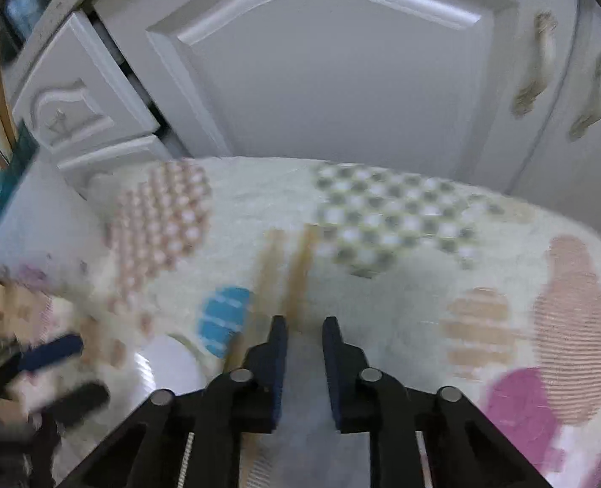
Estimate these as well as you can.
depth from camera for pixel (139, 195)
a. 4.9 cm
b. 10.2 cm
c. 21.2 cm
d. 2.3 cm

c. 21.2 cm

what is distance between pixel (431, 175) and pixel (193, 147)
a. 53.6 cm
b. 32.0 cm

b. 32.0 cm

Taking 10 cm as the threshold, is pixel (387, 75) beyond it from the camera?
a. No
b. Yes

b. Yes

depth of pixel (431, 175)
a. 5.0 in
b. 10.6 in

b. 10.6 in

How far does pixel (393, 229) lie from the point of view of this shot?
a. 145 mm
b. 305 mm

a. 145 mm

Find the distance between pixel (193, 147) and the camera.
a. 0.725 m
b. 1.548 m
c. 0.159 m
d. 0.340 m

d. 0.340 m

